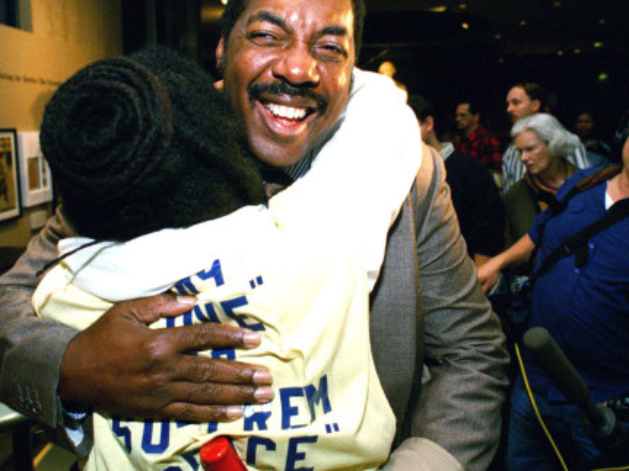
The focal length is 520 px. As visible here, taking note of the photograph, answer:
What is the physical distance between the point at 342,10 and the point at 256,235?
1.99 ft

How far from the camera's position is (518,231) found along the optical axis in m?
3.20

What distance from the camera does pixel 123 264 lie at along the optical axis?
2.22 ft

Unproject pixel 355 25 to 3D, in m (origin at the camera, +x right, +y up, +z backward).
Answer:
(0.09, 0.46, -1.13)

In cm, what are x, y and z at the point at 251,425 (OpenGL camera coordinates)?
(-8, -23, -66)

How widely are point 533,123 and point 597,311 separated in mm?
1515

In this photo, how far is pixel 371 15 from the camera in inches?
475

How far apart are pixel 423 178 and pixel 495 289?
6.04 ft

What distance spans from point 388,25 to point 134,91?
1369cm

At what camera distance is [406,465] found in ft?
2.64

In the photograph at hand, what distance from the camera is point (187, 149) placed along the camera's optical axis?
2.30 ft

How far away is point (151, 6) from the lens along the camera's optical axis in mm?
6861

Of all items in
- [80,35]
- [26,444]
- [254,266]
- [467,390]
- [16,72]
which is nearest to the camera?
[254,266]

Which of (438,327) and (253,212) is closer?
(253,212)

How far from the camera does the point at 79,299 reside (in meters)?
0.74

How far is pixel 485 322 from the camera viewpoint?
1.00m

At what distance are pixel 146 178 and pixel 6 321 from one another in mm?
485

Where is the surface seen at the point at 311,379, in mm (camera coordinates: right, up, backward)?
(-4, -178, -660)

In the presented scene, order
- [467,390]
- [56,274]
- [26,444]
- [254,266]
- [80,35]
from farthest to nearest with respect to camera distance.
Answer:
[80,35] > [26,444] > [467,390] > [56,274] > [254,266]

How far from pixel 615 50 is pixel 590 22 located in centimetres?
425

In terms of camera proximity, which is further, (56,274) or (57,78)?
(57,78)

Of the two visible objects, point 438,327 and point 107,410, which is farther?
point 438,327

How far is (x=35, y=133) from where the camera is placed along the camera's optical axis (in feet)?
12.3
